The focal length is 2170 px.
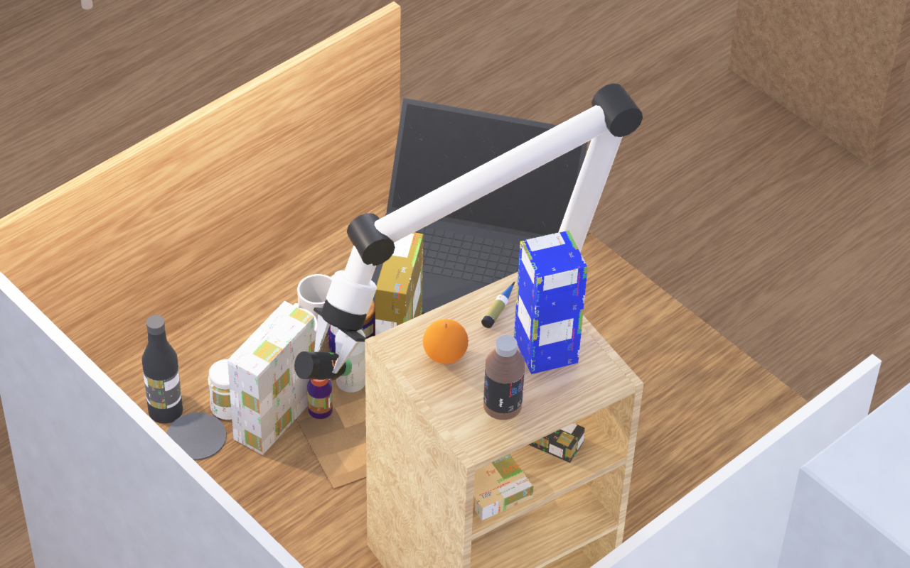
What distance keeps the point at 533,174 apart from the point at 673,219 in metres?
1.081

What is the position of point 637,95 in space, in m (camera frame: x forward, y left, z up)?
(5.348, -0.449, 0.464)

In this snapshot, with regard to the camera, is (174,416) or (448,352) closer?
(448,352)

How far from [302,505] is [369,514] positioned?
0.170m

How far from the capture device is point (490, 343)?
10.565ft

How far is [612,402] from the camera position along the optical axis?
3.162 meters

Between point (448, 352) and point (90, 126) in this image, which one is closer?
point (448, 352)

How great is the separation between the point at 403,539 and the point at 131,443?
1.499ft

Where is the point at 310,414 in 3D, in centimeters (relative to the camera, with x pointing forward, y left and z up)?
(377.5, 25.1, -22.7)

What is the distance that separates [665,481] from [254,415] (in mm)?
706

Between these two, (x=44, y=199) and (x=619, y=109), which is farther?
(x=44, y=199)

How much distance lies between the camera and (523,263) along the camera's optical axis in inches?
121.48

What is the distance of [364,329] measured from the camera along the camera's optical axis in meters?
3.803

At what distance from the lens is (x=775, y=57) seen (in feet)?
17.259

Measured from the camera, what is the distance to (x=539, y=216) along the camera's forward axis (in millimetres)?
4058

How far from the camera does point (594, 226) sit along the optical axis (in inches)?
198.37

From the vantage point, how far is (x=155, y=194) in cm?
404.8
